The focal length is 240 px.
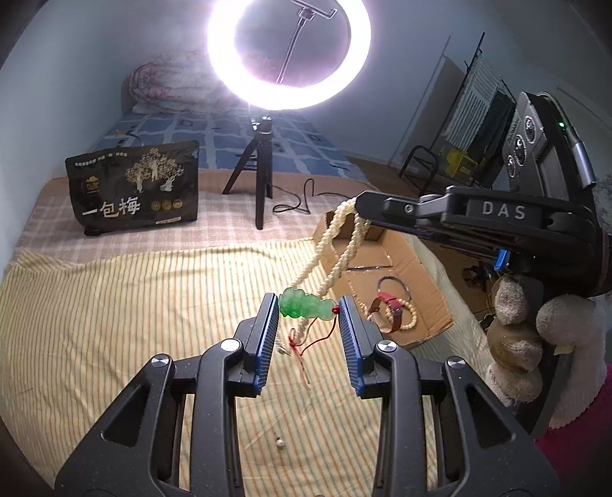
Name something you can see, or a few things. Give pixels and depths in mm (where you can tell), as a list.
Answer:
- striped yellow cloth (114, 325): 211 mm
- tripod (264, 171): 406 mm
- necklace (345, 260)
- black snack bag (133, 190): 296 mm
- red cord (294, 345)
- green jade pendant (304, 304): 120 mm

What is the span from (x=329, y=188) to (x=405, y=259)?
300 mm

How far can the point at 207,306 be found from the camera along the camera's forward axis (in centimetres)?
28.8

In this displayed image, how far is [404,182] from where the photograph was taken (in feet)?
6.430

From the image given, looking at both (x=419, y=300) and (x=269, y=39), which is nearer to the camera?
(x=269, y=39)

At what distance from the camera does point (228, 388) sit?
2.39 inches

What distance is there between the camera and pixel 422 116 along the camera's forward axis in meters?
1.854

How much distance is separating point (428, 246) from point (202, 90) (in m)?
1.483

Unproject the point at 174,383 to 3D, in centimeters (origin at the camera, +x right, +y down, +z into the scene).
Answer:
(-4.6, 4.9, 6.1)

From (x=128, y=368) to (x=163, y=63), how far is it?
1.079m

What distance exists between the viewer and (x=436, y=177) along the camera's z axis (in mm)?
2311

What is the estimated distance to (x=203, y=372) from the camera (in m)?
0.062

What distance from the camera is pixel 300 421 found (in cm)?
21.3

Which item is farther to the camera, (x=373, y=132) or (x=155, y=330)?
(x=373, y=132)

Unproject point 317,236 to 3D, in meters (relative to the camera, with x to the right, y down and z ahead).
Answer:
(0.020, -0.009, 0.422)

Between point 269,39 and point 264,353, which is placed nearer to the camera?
point 264,353

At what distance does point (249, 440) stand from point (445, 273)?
1.758 feet

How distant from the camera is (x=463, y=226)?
0.286 feet
